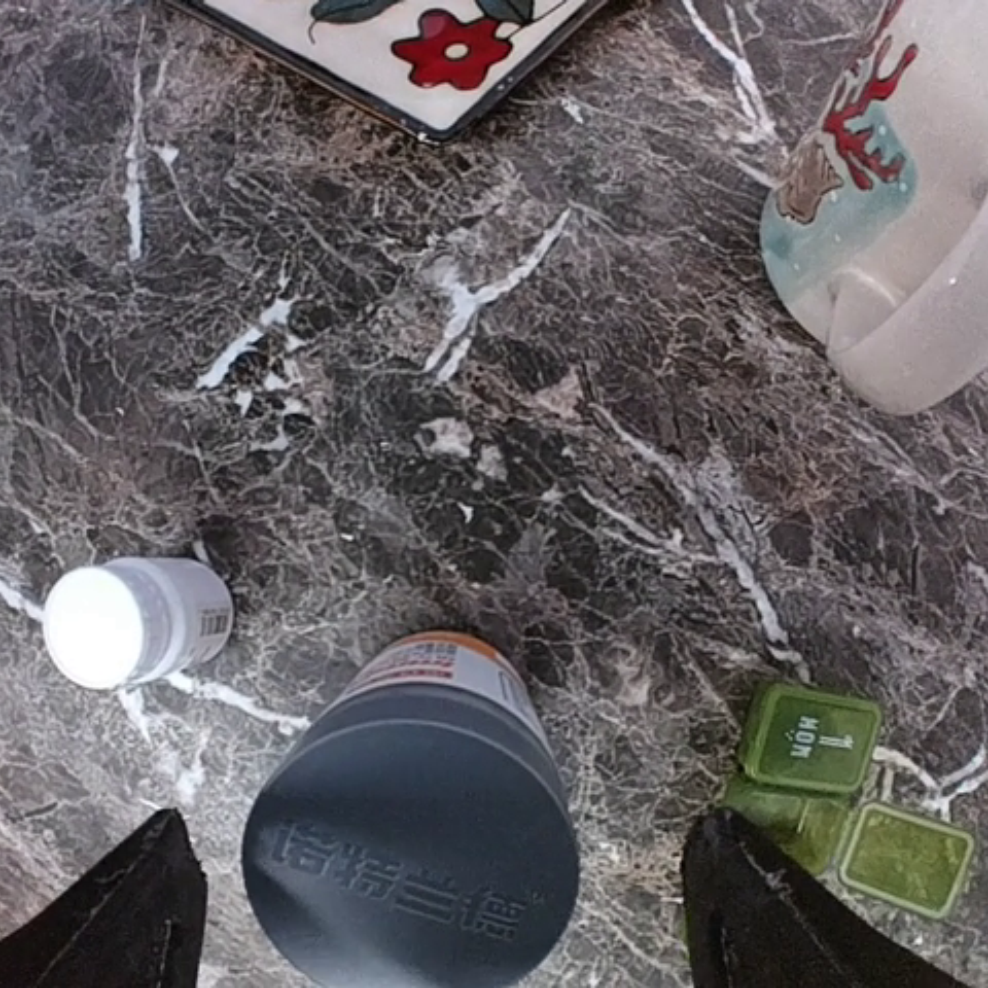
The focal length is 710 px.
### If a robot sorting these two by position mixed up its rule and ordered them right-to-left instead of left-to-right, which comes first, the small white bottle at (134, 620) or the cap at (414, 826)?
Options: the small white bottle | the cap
the cap

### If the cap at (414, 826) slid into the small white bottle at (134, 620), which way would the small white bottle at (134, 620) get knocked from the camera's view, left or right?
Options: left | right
left

